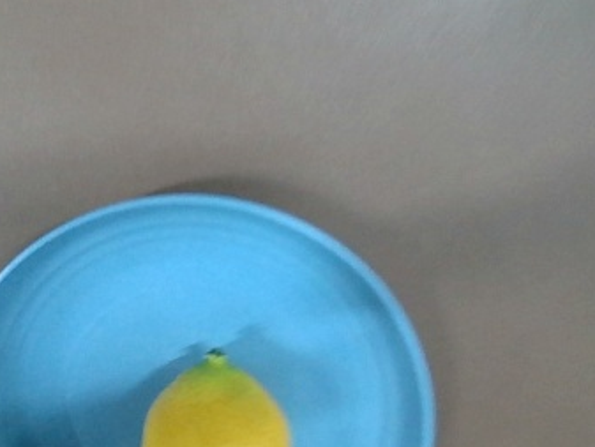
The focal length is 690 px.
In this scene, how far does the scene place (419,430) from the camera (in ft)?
0.91

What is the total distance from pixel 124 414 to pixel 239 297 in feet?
0.23

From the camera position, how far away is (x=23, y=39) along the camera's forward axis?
0.26 metres

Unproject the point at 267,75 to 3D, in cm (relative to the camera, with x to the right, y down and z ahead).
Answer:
(-1.2, -5.8, 27.0)

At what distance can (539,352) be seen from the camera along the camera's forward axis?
29.9 centimetres

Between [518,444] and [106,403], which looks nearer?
[106,403]

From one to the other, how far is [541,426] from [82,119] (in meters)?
0.24

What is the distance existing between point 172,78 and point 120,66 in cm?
2.0

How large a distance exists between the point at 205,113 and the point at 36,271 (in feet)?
0.29

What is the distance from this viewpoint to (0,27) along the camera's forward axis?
258 millimetres

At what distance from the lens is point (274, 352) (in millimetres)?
281

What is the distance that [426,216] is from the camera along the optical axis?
285 millimetres

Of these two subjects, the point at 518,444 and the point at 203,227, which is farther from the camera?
the point at 518,444

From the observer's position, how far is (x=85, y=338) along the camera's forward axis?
272 mm

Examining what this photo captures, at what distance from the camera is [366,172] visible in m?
0.28

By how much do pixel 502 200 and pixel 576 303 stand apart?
0.06m

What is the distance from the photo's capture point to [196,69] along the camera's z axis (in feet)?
0.88

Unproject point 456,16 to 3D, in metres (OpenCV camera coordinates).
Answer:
(0.061, -0.080, 0.272)

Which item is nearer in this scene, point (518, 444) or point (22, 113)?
point (22, 113)

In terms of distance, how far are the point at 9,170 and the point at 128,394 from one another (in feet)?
0.34

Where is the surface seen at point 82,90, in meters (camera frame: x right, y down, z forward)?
(-0.085, -0.052, 0.265)
